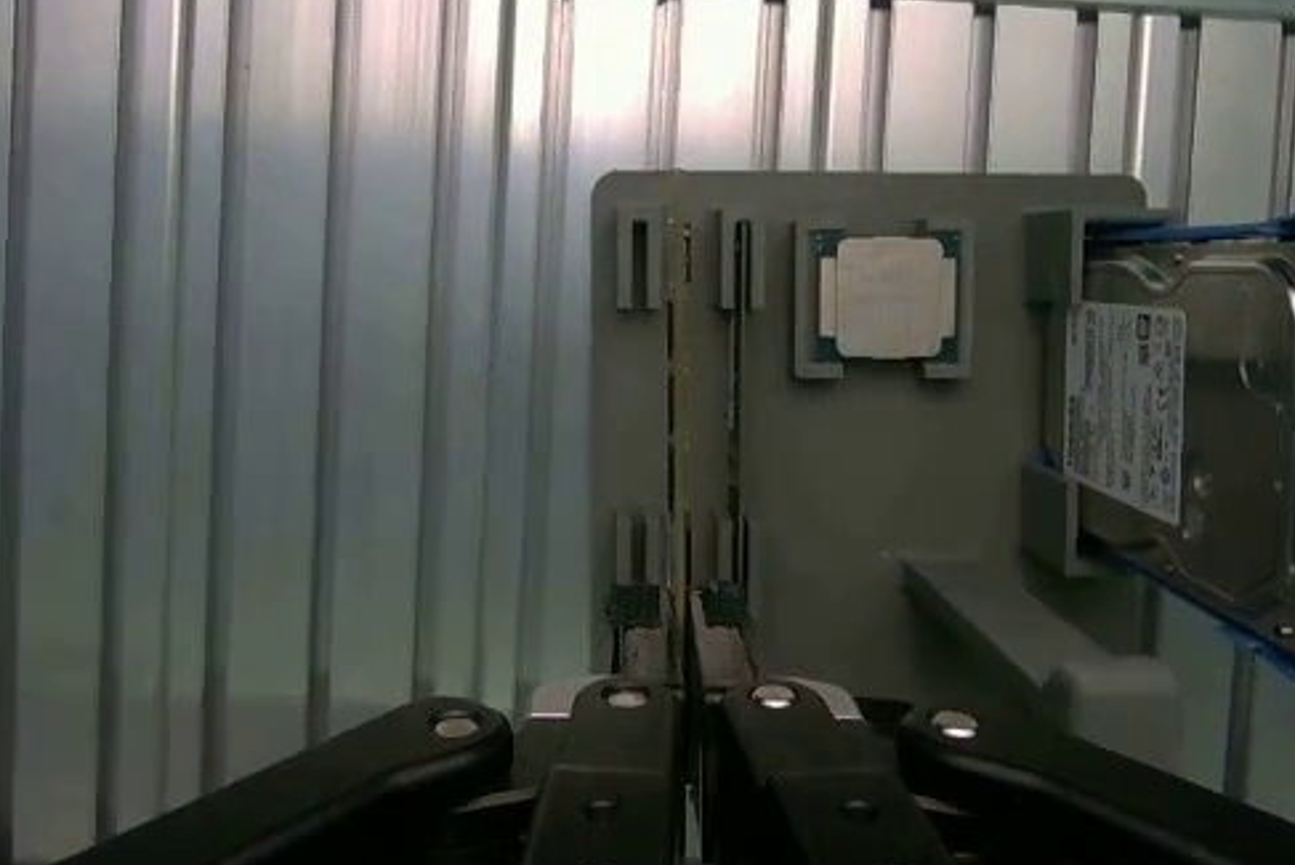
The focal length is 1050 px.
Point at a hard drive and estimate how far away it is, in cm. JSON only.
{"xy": [1229, 461], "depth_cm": 27.2}
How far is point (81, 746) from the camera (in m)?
0.395
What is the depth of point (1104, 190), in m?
0.390
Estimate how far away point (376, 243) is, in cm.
39.3
